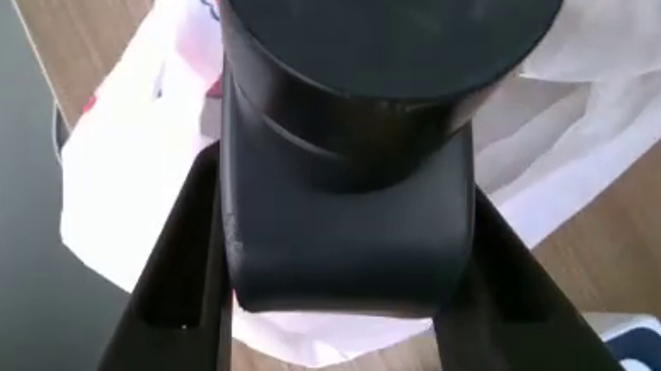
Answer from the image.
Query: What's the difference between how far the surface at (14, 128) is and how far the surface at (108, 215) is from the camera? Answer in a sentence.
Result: From the camera, the surface at (14, 128) is more distant than the surface at (108, 215) by 0.688m.
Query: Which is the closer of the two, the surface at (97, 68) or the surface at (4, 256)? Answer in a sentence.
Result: Looking at the surface at (97, 68) and the surface at (4, 256), what sits nearer the lens is the surface at (97, 68).
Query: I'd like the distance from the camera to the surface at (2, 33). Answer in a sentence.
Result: Relative to the camera, the surface at (2, 33) sits at a depth of 0.914m.
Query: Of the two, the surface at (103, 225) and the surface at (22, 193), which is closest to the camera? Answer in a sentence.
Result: The nearer to the camera, of the surface at (103, 225) and the surface at (22, 193), is the surface at (103, 225).
